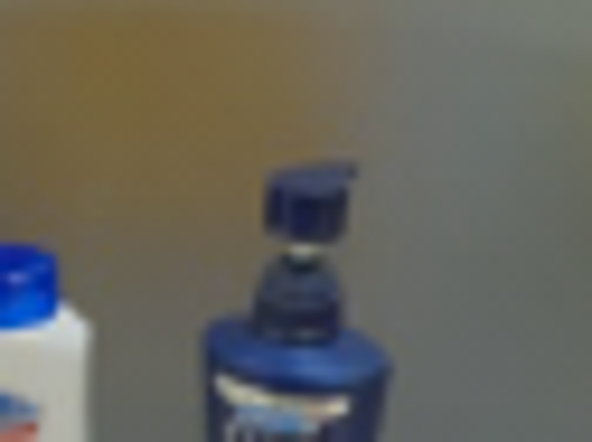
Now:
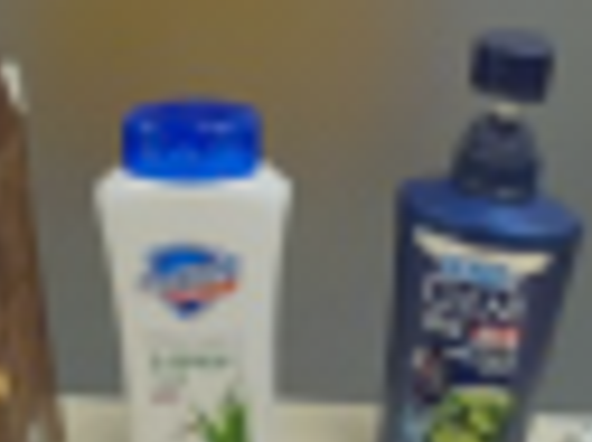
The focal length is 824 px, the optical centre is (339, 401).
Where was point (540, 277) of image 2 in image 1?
[344, 420]
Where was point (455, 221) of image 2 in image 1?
[254, 365]
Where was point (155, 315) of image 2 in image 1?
out of view
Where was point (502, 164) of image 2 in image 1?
[299, 307]
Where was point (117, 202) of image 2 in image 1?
out of view
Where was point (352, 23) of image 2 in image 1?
[201, 146]
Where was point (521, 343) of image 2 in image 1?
out of view
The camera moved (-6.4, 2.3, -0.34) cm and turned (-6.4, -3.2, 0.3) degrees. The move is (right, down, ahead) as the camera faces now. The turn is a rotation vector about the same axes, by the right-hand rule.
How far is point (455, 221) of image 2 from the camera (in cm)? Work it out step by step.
In image 1: (254, 365)
Lens distortion: small
With the camera's turn undone = (254, 365) rotated by (6.4, 3.2, -0.3) degrees = (299, 273)
Shift in x = 299 - 455 = -156 px
Pixels from centre = 299 - 339 = -40 px
Depth = (focal length × move right - pixels from centre × move ahead) / shift = (824 × (-6.4) - (-40) × (-0.34)) / (-156) = (-5273.6 - 13.6) / (-156) = -5287.2 / (-156) = 33.9 cm
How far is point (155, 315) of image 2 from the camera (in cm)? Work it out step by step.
In image 1: out of view, so can't triangulate
Depth ≈ 34.5 cm
